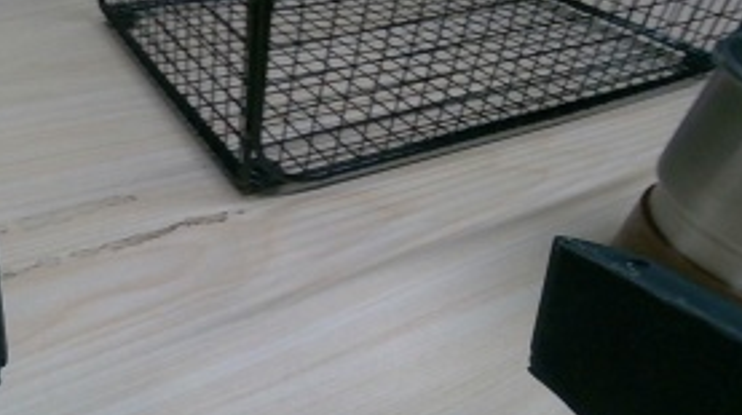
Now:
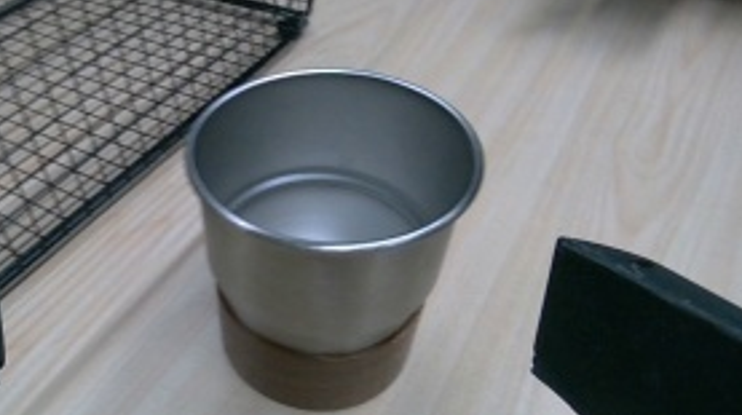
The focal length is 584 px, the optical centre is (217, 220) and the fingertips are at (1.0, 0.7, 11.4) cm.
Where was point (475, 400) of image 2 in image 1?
out of view
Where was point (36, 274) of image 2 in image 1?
[406, 167]
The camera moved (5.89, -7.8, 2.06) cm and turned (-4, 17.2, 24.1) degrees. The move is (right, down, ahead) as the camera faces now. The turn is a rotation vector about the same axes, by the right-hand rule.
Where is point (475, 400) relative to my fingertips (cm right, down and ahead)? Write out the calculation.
Match in image 1: out of view, so can't triangulate
Depth ≈ 19.1 cm
Right of the camera = (x - centre x) * depth / focal length = (475 - 217) * 19.1 / 584 = 8.4 cm
Down from the camera = (y - centre y) * depth / focal length = (400 - 220) * 19.1 / 584 = 5.9 cm
Offset = (right, down, depth) - fingertips = (8.4, 5.9, 19.1) - (1.0, 0.7, 11.4) = (7.4, 5.2, 7.7) cm
Between the fingers? no
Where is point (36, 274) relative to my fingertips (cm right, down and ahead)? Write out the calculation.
Match in image 1: (406, 167)
Lens distortion: small
With the camera's turn undone = (406, 167) rotated by (4, -17.2, -24.1) degrees = (186, 95)
Shift in y = 95 - 274 = -179 px
Pixels from centre = 95 - 220 = -125 px
Depth = (focal length * move down - pixels from centre * move ahead) / shift = (584 * (-7.8) - (-125) * 2.06) / (-179) = (-4555.2 - (-257.5)) / (-179) = -4297.7 / (-179) = 24.0 cm
Right of the camera = (x - centre x) * depth / focal length = (36 - 217) * 24.0 / 584 = -7.4 cm
Down from the camera = (y - centre y) * depth / focal length = (274 - 220) * 24.0 / 584 = 2.2 cm
Offset = (right, down, depth) - fingertips = (-7.4, 2.2, 24.0) - (1.0, 0.7, 11.4) = (-8.4, 1.5, 12.6) cm
Between the fingers? no
